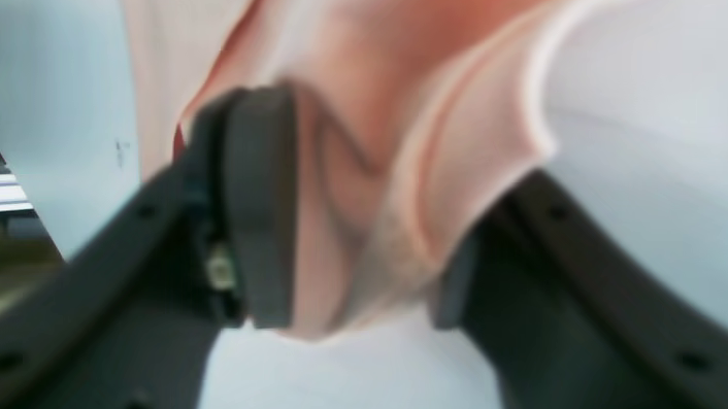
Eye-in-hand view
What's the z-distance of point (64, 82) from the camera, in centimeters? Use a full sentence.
Point (64, 82) lies at roughly 30.7 centimeters from the camera.
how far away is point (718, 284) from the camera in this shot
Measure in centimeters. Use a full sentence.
Relative to the camera, point (718, 284) sits at a depth of 8.9 centimeters.
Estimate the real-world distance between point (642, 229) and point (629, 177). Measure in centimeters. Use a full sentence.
The distance from point (642, 229) to point (629, 177) is 1.0 centimeters.
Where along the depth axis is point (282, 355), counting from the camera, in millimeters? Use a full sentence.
The camera sees point (282, 355) at a depth of 180 millimeters.
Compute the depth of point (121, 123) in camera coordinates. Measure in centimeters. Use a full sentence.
From the viewpoint of this photo, point (121, 123) is 25.1 centimeters away.
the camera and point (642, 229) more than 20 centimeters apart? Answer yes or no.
No
